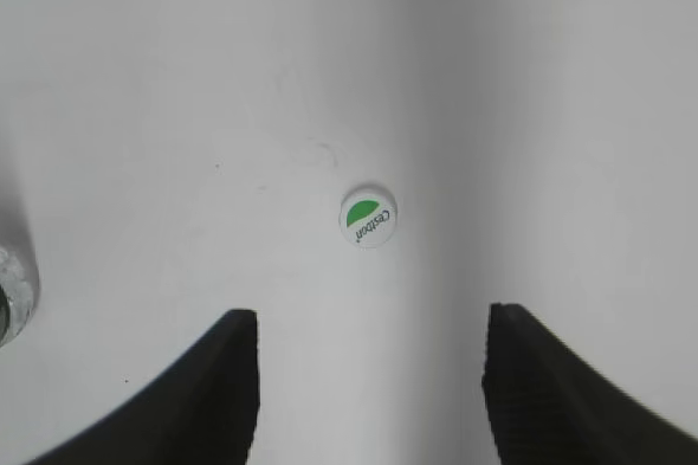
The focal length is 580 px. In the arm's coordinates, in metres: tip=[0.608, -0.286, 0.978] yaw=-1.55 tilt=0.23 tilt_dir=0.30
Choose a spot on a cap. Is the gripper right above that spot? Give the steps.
Cap: pixel (367, 217)
Going straight down, the gripper lands at: (389, 207)
Offset right in the image ≈ -0.012 m
Offset up in the image ≈ -0.005 m
Image right, in the arm's axes = (cos(yaw), sin(yaw)) = (cos(-1.55), sin(-1.55)) = (0.021, -1.000)
Image up, in the arm's axes = (-sin(yaw), cos(yaw)) = (1.000, 0.021)
Move = offset right × image right + offset up × image up = -0.012 × (0.021, -1.000) + (-0.005) × (1.000, 0.021) = (-0.005, 0.012) m
Goal = tip + move = (0.608, -0.286) + (-0.005, 0.012) = (0.603, -0.274) m
Distance to move = √((-0.005)² + 0.012²) = 0.013 m
Lined up (within 0.02 m)? 0.013 < 0.02, so yes
